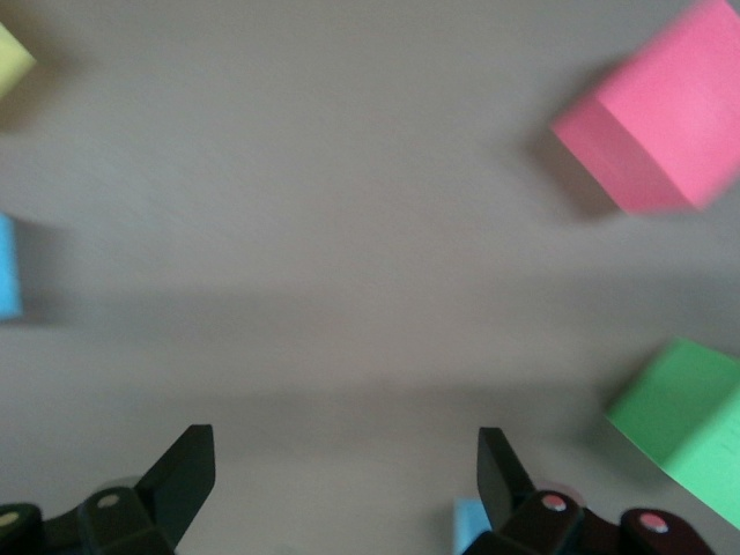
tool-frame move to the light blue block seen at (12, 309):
left: 0.209 m; up: 0.037 m; forward: 0.108 m
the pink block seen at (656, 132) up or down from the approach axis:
up
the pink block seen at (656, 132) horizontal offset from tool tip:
right: 0.129 m
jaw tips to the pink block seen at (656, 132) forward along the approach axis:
0.034 m
